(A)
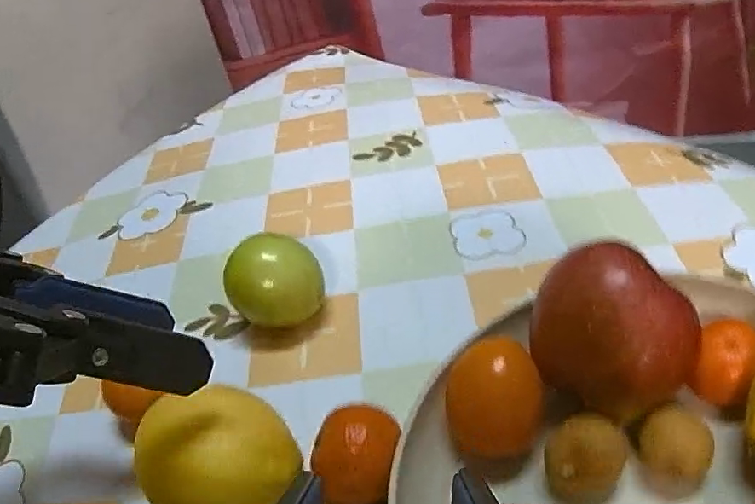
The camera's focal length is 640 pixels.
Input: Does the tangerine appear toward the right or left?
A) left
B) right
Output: B
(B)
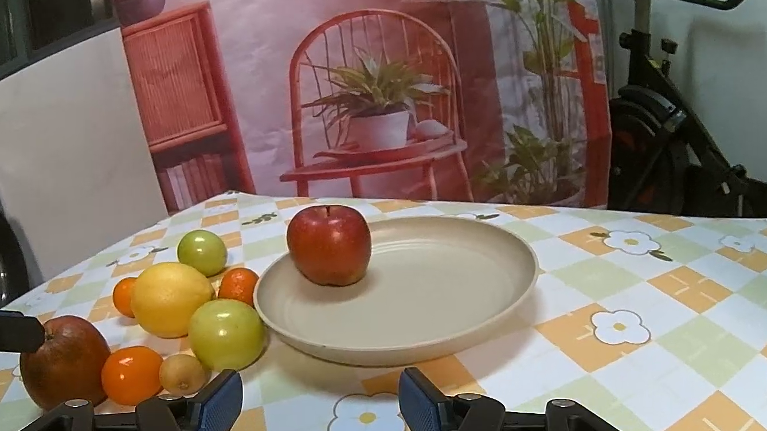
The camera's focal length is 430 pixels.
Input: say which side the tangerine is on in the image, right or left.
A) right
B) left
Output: B
